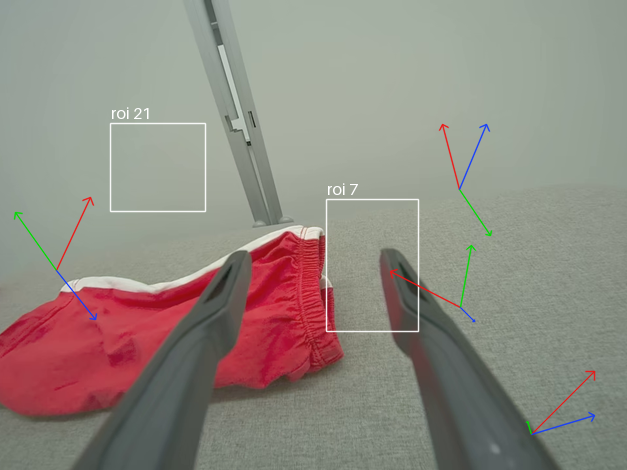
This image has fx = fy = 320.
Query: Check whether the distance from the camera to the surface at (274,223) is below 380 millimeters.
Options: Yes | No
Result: No
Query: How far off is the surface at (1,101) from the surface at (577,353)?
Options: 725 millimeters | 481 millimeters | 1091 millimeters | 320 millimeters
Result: 1091 millimeters
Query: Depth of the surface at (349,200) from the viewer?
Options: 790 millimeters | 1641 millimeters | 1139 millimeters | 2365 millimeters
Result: 790 millimeters
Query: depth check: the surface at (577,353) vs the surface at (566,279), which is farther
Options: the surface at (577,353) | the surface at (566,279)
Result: the surface at (566,279)
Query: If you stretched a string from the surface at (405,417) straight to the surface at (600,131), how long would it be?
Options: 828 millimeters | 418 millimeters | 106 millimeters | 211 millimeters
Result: 828 millimeters
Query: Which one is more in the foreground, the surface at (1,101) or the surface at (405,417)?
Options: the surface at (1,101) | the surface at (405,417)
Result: the surface at (405,417)
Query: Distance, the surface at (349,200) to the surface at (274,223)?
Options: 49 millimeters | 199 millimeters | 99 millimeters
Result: 199 millimeters
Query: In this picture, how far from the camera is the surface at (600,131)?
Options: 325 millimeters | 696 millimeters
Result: 696 millimeters
